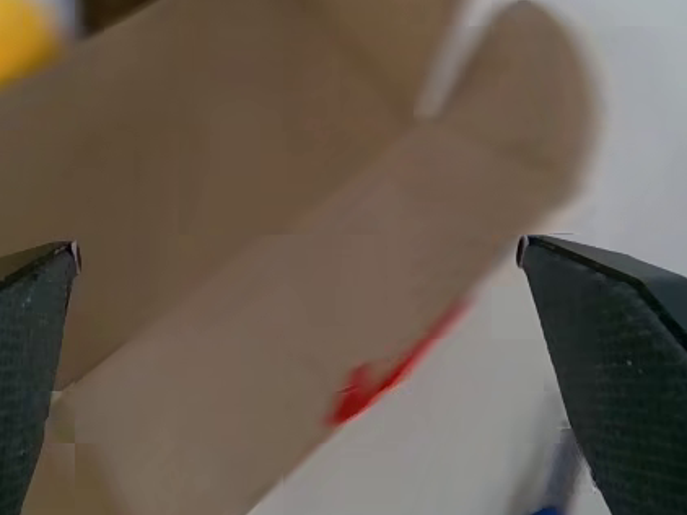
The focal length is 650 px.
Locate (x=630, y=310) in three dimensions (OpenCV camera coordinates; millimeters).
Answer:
(32, 6, 77)

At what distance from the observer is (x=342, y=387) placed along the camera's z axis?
15.9 cm

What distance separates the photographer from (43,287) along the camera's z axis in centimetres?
8.4

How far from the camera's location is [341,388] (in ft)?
0.522

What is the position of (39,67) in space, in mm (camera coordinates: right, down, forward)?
(-100, -63, 198)

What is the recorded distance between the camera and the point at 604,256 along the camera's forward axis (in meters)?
0.090

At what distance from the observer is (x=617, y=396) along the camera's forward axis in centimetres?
8.1

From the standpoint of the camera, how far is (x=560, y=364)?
97mm

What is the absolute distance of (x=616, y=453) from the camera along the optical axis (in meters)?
0.082

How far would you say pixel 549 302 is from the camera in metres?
0.100

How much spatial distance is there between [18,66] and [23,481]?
0.162 meters

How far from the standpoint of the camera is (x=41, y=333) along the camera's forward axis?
84mm

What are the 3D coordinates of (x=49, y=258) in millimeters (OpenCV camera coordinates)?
(-42, 0, 88)
